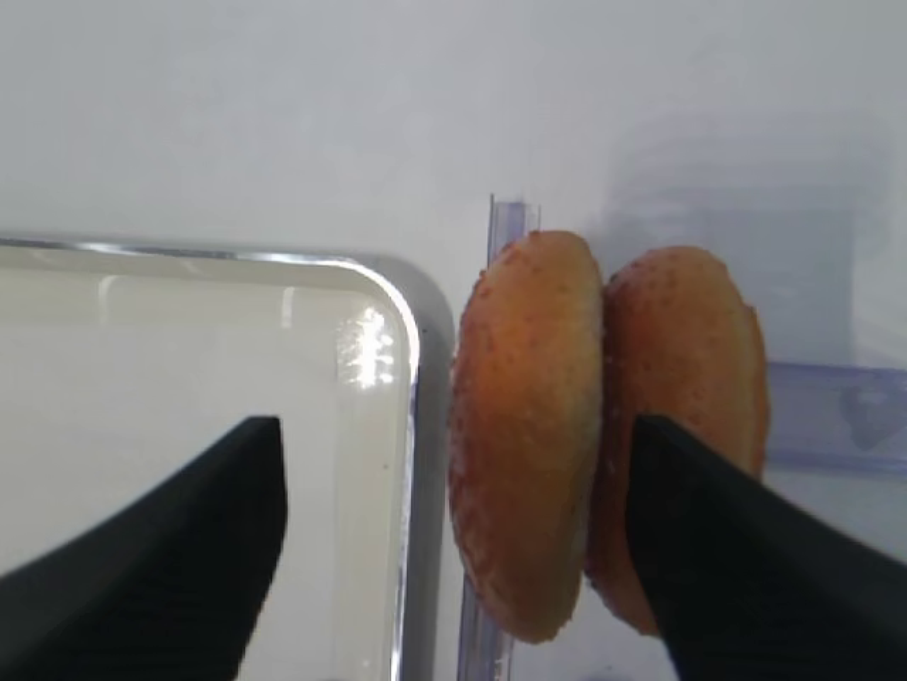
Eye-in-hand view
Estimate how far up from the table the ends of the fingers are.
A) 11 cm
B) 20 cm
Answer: A) 11 cm
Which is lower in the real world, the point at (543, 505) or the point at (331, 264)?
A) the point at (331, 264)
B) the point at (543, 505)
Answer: A) the point at (331, 264)
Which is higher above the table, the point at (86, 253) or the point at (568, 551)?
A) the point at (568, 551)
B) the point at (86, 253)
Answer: A) the point at (568, 551)
